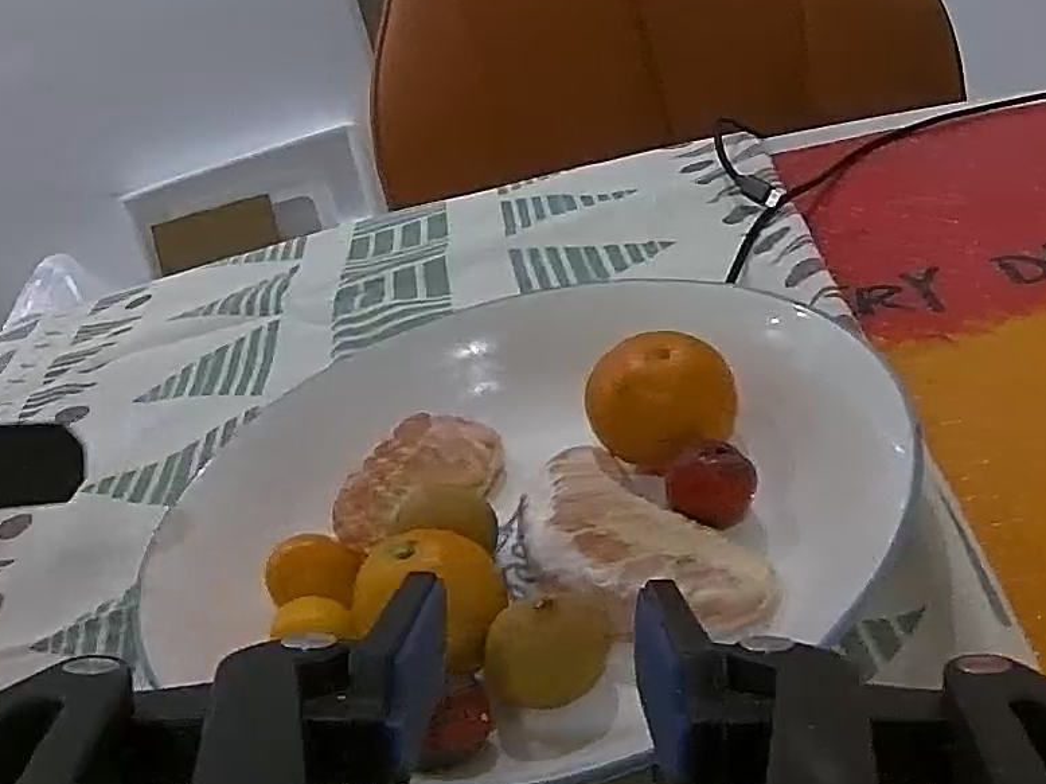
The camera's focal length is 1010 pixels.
Input: Can I get the width of the red fruit at (711, 487), in cm? A rough figure will do.
Output: 2
